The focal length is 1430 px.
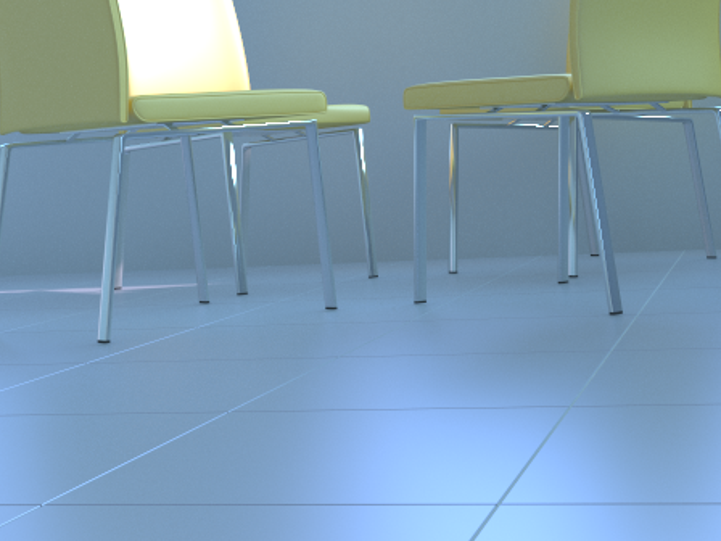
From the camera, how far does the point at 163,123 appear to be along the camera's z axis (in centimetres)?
229

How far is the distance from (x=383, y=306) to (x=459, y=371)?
2.68ft

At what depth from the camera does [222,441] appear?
1332 millimetres

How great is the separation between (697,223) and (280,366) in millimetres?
1865

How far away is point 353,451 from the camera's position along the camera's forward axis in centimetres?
125

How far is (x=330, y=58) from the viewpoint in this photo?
3.64 metres

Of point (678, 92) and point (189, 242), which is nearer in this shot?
point (678, 92)

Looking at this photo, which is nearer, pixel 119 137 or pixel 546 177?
pixel 119 137

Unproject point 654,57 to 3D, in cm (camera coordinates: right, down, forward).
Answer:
(47, -34, 224)

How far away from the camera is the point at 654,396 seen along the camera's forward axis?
4.66ft

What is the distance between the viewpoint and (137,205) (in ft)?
12.5

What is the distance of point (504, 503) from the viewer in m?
1.03

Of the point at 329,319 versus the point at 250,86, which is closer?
the point at 329,319

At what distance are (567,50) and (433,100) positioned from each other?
1.00 metres

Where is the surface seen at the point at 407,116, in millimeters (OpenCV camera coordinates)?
(120, -389, 3598)

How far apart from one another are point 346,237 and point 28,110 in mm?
1432

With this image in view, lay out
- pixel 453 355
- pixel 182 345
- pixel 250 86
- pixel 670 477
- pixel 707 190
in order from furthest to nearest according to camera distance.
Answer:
pixel 250 86 > pixel 707 190 > pixel 182 345 > pixel 453 355 > pixel 670 477

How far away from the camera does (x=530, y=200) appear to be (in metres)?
3.53

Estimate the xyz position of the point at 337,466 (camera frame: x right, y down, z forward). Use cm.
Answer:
(-2, 16, 119)

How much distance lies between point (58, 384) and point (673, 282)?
127 cm

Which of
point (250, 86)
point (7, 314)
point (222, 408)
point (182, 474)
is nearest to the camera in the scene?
point (182, 474)

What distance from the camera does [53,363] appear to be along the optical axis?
1.99m

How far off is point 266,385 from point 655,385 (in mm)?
450
